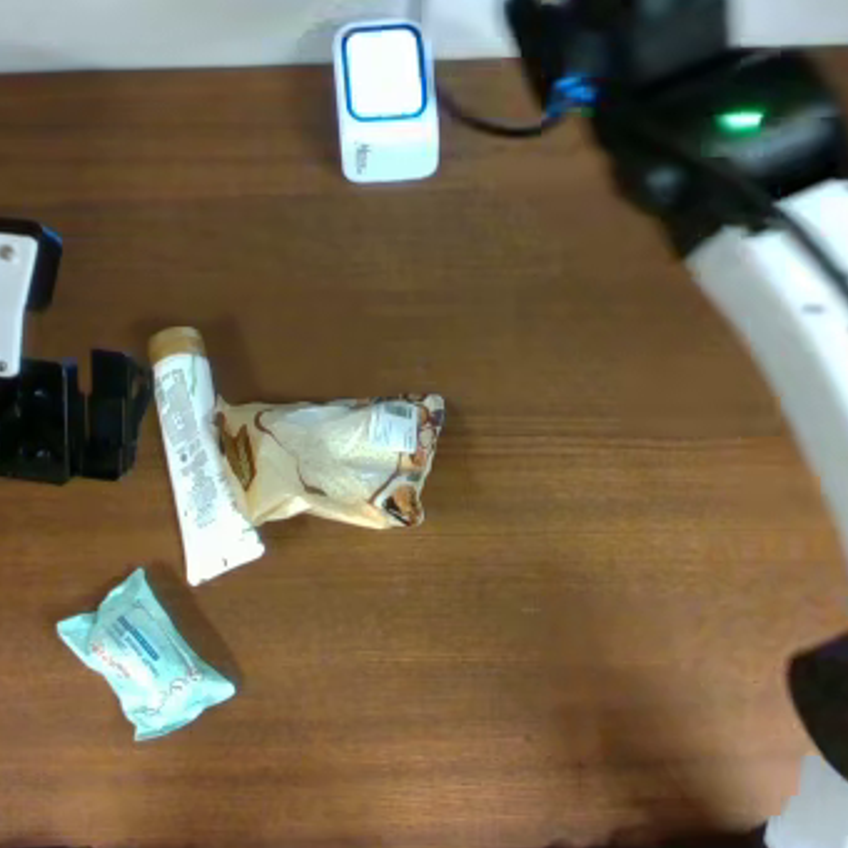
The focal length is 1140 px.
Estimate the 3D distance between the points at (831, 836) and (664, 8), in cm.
43.2
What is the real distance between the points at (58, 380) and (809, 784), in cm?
44.4
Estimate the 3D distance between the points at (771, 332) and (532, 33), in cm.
23.4
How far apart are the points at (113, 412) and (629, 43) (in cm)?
30.4
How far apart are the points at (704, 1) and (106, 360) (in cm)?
32.9
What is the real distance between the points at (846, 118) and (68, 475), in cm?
39.1
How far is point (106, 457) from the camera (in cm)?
58.7
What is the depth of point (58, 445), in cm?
56.9
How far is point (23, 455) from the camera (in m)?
0.57
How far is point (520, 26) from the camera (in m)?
0.60
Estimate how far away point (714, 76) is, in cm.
46.4
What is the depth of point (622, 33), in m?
0.49
